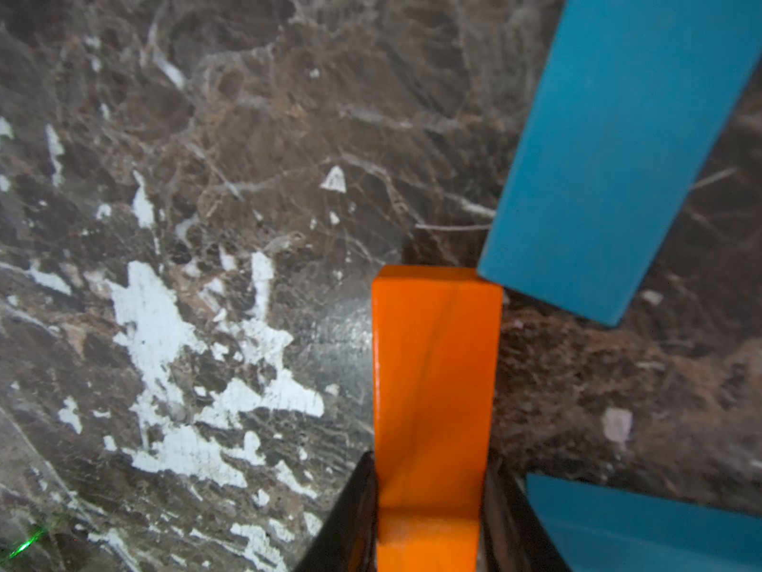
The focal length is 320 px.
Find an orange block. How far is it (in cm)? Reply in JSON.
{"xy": [436, 308], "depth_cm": 7.0}
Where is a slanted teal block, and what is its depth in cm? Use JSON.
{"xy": [614, 531], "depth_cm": 7.9}
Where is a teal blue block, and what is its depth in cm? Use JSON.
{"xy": [649, 66], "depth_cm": 5.0}
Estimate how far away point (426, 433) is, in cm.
7.7
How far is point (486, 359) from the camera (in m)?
0.072
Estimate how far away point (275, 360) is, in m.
0.109
